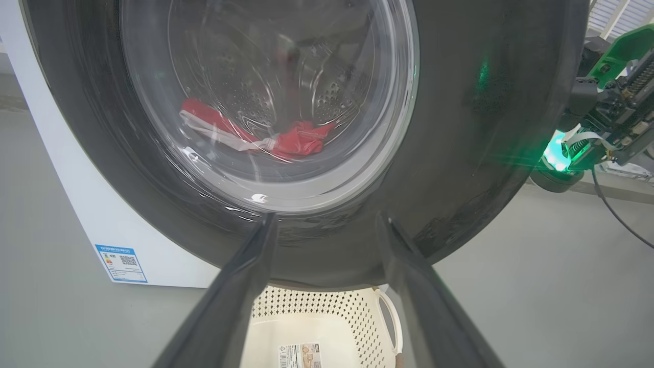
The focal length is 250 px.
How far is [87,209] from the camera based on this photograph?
367 mm

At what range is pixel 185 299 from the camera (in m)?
0.49

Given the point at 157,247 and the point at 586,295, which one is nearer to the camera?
the point at 157,247

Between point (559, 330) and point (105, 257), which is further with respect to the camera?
point (559, 330)

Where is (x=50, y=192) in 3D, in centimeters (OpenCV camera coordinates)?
(-74.0, 3.8, 62.5)

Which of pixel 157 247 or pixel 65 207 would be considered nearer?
pixel 157 247

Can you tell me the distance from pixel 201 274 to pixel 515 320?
0.73m

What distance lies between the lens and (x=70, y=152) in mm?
312

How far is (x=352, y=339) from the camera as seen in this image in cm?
47.9

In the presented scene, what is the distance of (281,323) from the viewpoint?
48.5 centimetres

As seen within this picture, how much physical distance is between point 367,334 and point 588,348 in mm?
580

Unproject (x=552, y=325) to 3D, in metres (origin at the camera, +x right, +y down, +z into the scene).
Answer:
(0.566, 0.368, 0.592)

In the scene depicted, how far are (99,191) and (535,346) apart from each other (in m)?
0.91

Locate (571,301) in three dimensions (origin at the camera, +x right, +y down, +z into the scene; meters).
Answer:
(0.690, 0.345, 0.663)

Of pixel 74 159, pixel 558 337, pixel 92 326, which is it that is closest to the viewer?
pixel 74 159

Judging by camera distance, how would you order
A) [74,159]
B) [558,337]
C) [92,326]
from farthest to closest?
[558,337], [92,326], [74,159]

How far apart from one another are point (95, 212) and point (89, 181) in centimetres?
6.4

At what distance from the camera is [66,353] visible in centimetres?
37.7

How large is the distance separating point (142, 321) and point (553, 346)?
0.88 meters

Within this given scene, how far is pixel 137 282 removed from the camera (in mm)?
476

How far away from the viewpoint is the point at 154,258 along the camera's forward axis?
439mm

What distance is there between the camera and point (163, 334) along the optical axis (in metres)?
0.43

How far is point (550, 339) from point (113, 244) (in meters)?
0.95
